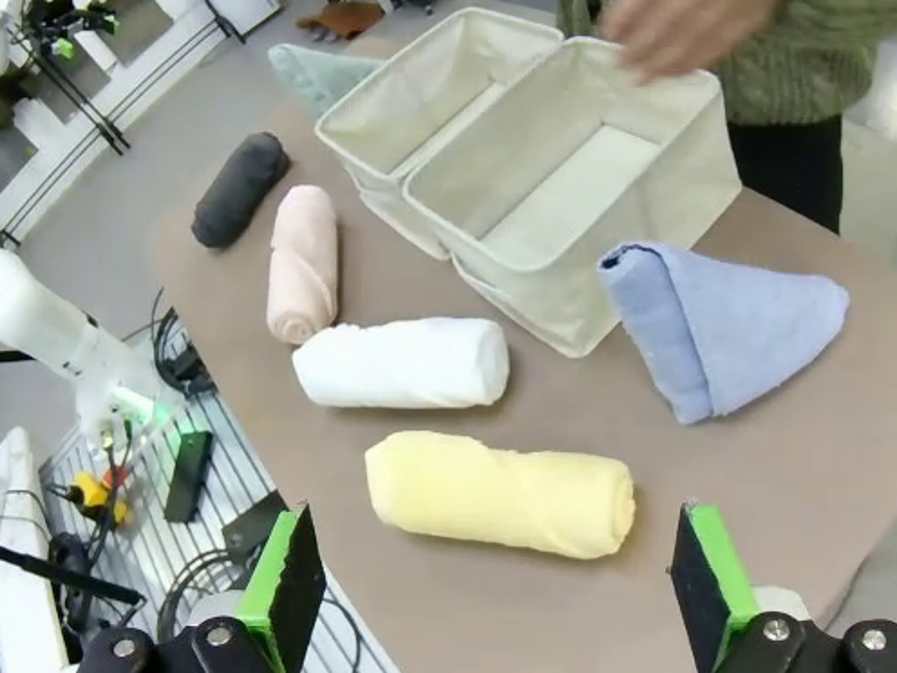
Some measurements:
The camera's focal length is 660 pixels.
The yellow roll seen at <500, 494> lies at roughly 51.7 cm from the camera.
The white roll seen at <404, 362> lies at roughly 62.7 cm from the camera.
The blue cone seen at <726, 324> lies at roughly 48.1 cm from the camera.
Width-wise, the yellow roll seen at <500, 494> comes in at 7.9 cm.
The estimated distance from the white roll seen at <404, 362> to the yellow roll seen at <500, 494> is 17.5 cm.
